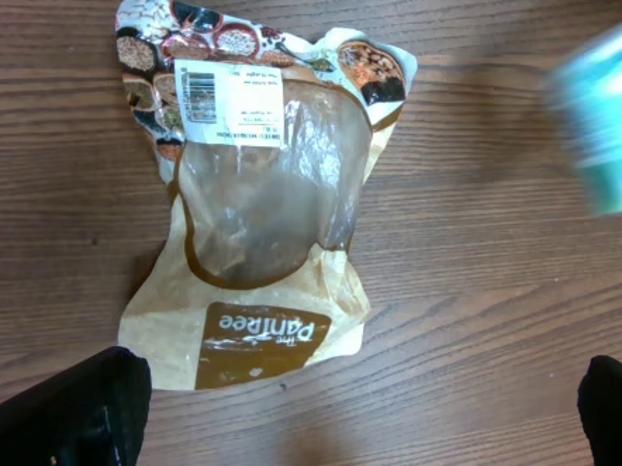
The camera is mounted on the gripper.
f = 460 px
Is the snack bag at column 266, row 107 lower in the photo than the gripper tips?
no

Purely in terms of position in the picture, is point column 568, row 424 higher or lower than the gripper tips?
lower

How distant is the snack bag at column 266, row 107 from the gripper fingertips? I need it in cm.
15.6 cm

